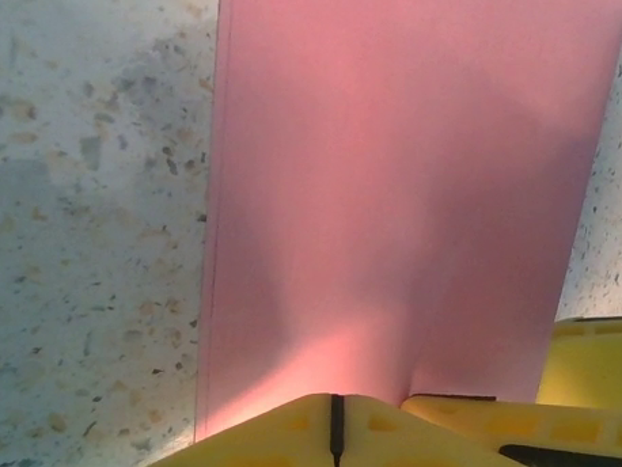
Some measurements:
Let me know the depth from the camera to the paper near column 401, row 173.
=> 10.1 cm.
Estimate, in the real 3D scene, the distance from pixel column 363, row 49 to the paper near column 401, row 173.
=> 2.4 cm.
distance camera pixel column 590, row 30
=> 11.1 cm.
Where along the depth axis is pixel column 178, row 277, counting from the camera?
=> 8.4 cm.
